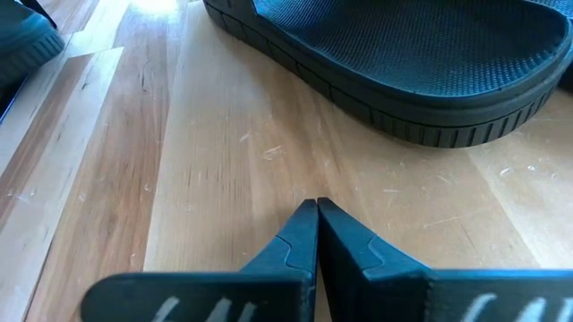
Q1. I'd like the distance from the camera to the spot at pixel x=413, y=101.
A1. 102 mm.

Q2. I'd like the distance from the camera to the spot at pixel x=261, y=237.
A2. 109 mm.

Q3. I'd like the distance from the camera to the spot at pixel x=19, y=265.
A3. 117 mm.

